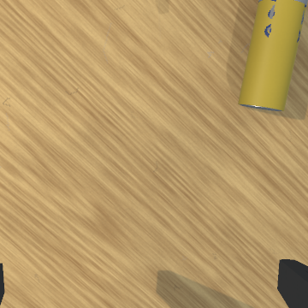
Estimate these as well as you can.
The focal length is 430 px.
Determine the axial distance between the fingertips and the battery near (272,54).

Only counting the approach direction, the battery near (272,54) is forward of the fingertip plane by 61 mm.

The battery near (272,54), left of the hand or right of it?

Measured against the claw, the battery near (272,54) lies right.

